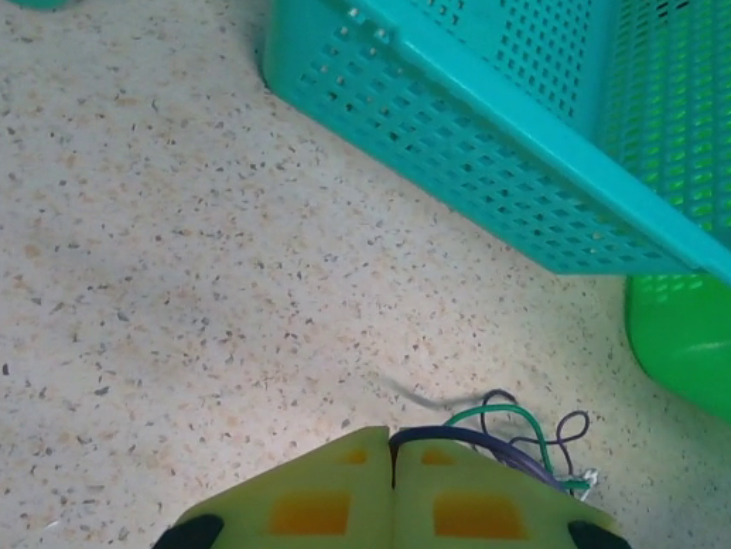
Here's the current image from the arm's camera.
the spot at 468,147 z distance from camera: 21.7 cm
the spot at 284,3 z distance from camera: 18.5 cm
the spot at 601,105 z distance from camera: 36.6 cm
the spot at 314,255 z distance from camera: 24.0 cm
